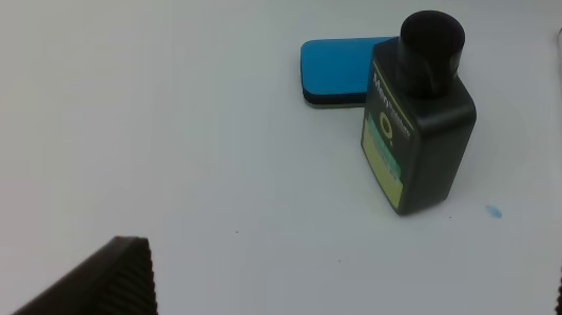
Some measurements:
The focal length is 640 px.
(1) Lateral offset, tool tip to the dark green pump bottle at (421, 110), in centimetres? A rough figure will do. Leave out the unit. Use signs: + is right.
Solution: 4
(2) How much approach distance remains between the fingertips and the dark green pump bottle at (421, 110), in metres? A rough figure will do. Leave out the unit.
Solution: 0.19
